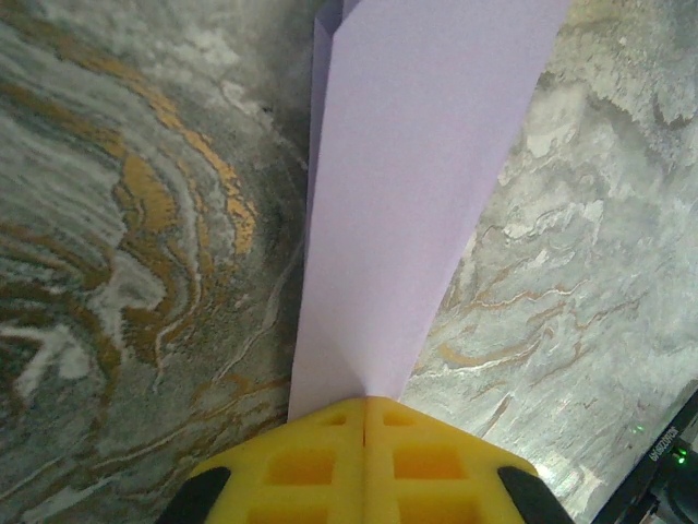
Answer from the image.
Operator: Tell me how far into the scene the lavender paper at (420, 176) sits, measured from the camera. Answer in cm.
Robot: Around 7.7 cm
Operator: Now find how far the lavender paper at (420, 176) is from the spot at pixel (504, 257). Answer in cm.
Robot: Around 4.3 cm
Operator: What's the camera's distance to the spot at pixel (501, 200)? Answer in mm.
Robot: Around 99 mm
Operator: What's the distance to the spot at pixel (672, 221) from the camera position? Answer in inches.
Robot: Around 7.1 in
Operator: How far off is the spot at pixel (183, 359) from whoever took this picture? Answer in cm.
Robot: Around 6.3 cm
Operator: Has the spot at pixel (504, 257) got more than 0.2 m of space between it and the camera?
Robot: No
